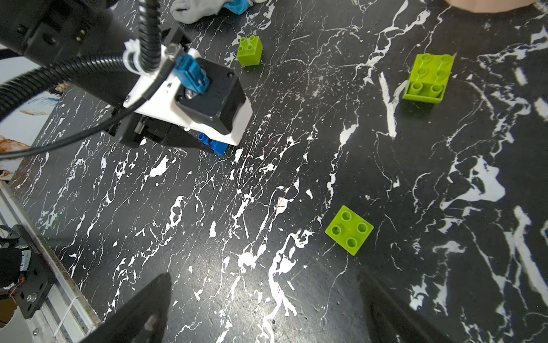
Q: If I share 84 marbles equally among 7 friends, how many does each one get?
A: 12 marbles
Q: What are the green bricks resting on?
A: The green bricks are on a black surface with white marble-like veins.
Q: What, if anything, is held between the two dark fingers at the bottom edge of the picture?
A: Nothing
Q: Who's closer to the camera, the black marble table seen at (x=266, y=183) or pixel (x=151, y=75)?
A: Pixel (x=151, y=75)
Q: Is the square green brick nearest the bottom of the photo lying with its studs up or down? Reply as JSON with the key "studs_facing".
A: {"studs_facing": "up"}
